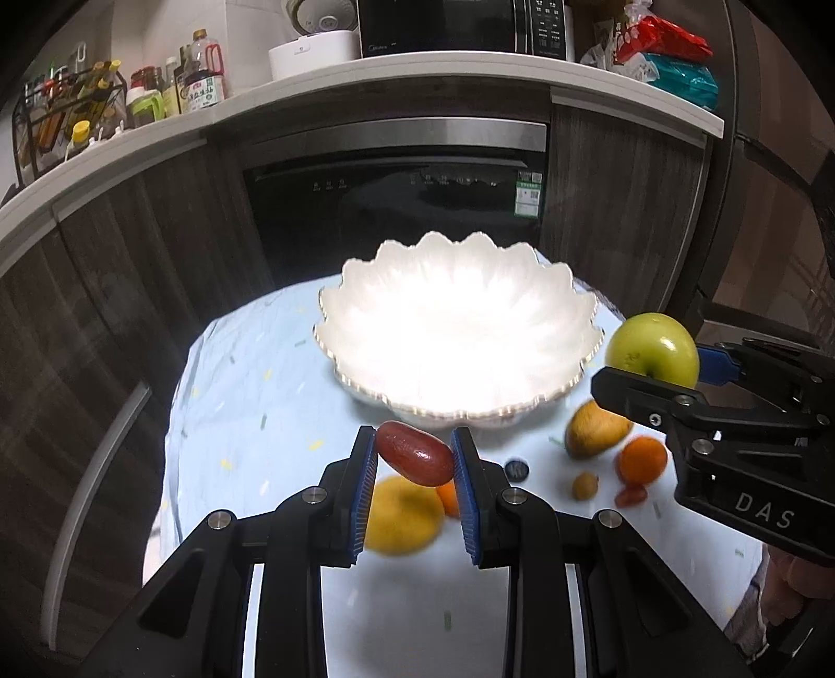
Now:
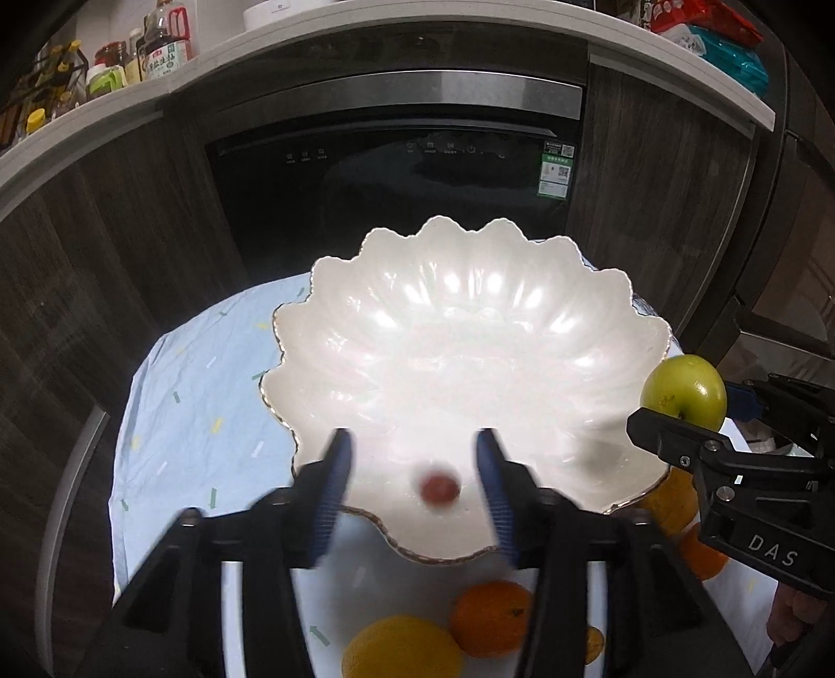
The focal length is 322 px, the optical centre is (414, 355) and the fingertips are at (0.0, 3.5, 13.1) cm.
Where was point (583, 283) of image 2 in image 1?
[539, 276]
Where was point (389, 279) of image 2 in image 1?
[396, 276]
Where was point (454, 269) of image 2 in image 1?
[444, 269]
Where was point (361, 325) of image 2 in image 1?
[378, 306]
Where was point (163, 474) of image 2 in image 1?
[220, 410]
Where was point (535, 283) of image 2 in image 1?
[503, 278]
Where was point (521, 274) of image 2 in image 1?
[493, 272]
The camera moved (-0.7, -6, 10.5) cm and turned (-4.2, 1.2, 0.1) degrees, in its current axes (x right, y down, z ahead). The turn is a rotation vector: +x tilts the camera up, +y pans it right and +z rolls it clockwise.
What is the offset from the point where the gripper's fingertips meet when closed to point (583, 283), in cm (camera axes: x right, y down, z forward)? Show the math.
Same point in image 1: (539, 276)
Lens distortion: too large to triangulate
Depth by eye ≈ 25.4 cm
Right of the camera ≈ 15.1 cm
Down from the camera ≈ -6.4 cm
From the fingertips = (right, down, depth) - fingertips = (15.1, -6.4, 25.4) - (0.0, 3.5, 13.1) = (15.1, -9.9, 12.3) cm
Between the fingers? no
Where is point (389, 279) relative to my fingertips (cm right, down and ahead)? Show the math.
Same point in image 1: (396, 276)
Lens distortion: small
Without the rotation = (396, 276) rotated by (4.2, -1.2, -0.1) degrees = (389, 250)
Shift in y = 250 - 279 = -29 px
Pixels from centre = 250 - 355 = -105 px
Depth = (focal length · move down - pixels from centre · move ahead) / shift = (322 · (-6) - (-105) · 10.5) / (-29) = (-1932 - (-1102.5)) / (-29) = -829.5 / (-29) = 28.6 cm
Right of the camera ≈ -2.3 cm
Down from the camera ≈ -6.9 cm
From the fingertips = (right, down, depth) - fingertips = (-2.3, -6.9, 28.6) - (0.0, 3.5, 13.1) = (-2.3, -10.4, 15.5) cm
Between the fingers? no
